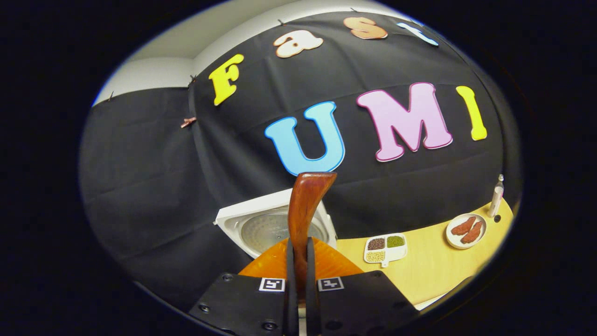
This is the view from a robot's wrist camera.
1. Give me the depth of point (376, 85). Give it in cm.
42 cm
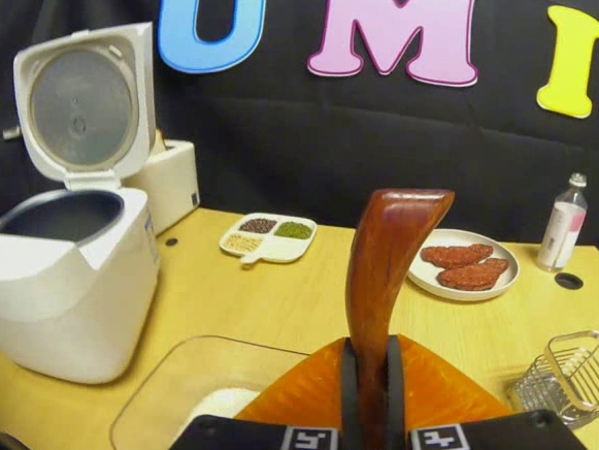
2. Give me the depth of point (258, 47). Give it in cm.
62 cm
